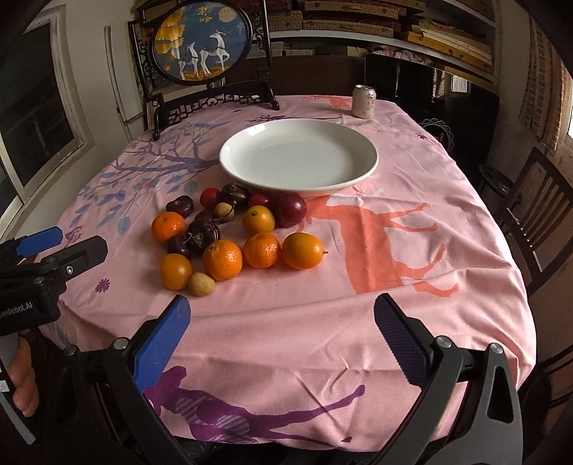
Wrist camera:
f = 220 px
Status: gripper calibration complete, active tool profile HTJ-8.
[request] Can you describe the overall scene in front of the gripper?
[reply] A table covered with a patterned cloth holds a cluster of round fruits beside a large, empty, shallow dish. Behind them are a can and a round decorative panel on an ornate dark stand. There is a window on the left, a wooden chair on the right and a loaded shelf at the back.
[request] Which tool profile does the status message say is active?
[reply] The active tool profile is HTJ-8.
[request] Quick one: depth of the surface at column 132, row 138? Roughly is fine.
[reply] 1239 mm
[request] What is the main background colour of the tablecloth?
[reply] Pale pink
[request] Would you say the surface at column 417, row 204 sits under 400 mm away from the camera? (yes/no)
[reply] yes
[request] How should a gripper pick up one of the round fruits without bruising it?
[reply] Close the fingers slowly around its middle and use only a light grip so the skin isn't crushed.
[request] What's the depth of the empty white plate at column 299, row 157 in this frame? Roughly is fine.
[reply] 358 mm
